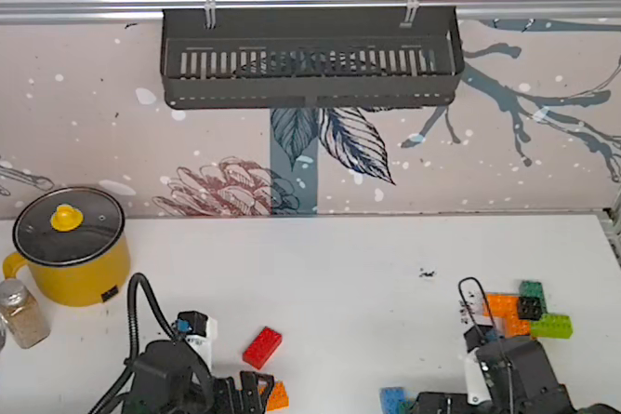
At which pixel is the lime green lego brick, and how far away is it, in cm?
(550, 326), 103.3 cm
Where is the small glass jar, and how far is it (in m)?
(26, 324), 1.020 m
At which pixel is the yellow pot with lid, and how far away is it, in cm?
(69, 244), 111.1 cm
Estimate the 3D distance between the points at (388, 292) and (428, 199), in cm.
23.5
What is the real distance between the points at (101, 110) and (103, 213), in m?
0.173
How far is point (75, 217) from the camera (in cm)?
105.2
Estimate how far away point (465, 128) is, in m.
1.139
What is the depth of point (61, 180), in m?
1.216
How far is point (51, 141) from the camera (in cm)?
114.7
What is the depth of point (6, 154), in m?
1.173
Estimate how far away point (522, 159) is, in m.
1.193
